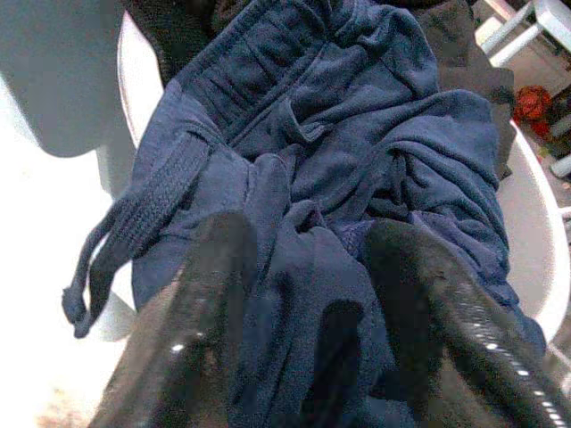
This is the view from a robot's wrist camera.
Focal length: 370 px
Q1. Of point column 111, row 229 and point column 292, row 118, which is a longer way from the camera? Tell me briefly.
A1. Probably point column 292, row 118.

Q2. Please verify whether the lens is less than 61 millimeters from point column 201, row 133.
A2. No

Q3. What's the front-to-back distance from point column 253, row 343 to point column 235, row 14, relative to the camera? Answer in a sentence.
A3. My estimate is 61 millimeters.

Q4. Give me the range from the camera to point column 472, row 169. Tell me briefly.
A4. Somewhere near 202 millimeters.

